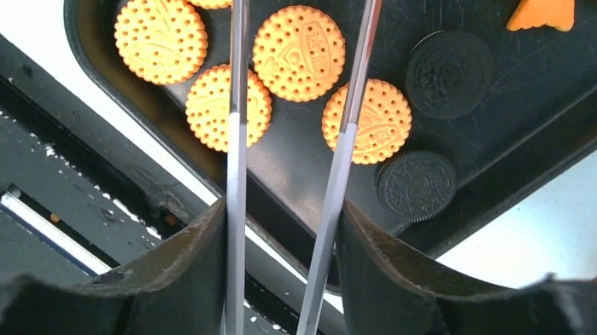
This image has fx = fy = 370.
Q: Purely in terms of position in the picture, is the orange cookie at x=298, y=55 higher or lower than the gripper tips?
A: In the picture, the orange cookie at x=298, y=55 appears higher than the gripper tips.
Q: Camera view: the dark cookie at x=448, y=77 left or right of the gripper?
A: Looks like right.
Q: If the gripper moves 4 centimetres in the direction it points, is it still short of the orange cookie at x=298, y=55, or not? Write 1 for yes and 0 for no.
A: 1
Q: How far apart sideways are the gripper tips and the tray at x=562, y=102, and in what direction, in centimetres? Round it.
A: 15 centimetres right to line up with the tray at x=562, y=102.
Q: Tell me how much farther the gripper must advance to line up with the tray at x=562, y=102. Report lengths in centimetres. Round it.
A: Approx. 7 centimetres.
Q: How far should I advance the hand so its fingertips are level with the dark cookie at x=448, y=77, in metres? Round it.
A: Approximately 0.07 metres.
